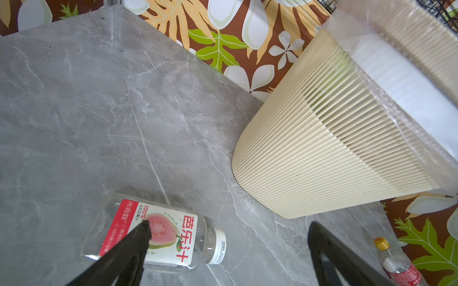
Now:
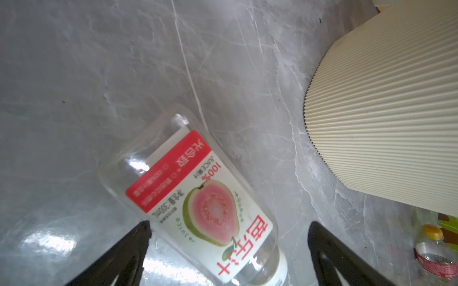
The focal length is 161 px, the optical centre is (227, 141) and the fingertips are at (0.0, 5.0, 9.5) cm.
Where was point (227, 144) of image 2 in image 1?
[180, 201]
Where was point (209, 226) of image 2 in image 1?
[159, 238]
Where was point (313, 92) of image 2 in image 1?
[234, 159]
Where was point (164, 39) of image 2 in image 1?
[137, 151]
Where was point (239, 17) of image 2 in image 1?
[180, 131]
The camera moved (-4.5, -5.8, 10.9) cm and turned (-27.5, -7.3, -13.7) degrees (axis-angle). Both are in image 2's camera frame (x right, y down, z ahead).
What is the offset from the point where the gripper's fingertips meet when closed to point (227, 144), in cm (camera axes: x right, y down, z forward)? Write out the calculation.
Match in image 1: (180, 201)
Lens distortion: small, but non-square pixels can throw off triangulation
Estimated depth ≈ 16.3 cm
Right of the camera = (x - centre x) · depth / focal length = (227 - 227) · 16.3 / 161 = 0.0 cm
Down from the camera = (y - centre y) · depth / focal length = (144 - 141) · 16.3 / 161 = 0.3 cm
From the fingertips = (right, down, depth) - fingertips = (0.0, 0.3, 16.3) - (0.0, 5.0, 9.5) = (0.0, -4.7, 6.8) cm
Between the fingers? no
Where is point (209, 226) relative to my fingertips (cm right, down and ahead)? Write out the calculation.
Match in image 1: (159, 238)
Lens distortion: small
With the camera's turn undone = (159, 238) rotated by (27.5, 7.3, 13.7) degrees = (180, 137)
Disparity in y = 137 - 226 = -89 px
Pixels from centre = 137 - 141 = -4 px
Depth = (focal length · move down - pixels from centre · move ahead) / disparity = (161 · (-5.8) - (-4) · 10.9) / (-89) = (-933.8 - (-43.6)) / (-89) = -890.2 / (-89) = 10.0 cm
Right of the camera ≈ -1.1 cm
Down from the camera ≈ 5.0 cm
From the fingertips = (right, down, depth) - fingertips = (-1.1, 5.0, 10.0) - (0.0, 5.0, 9.5) = (-1.1, 0.0, 0.5) cm
Between the fingers? yes
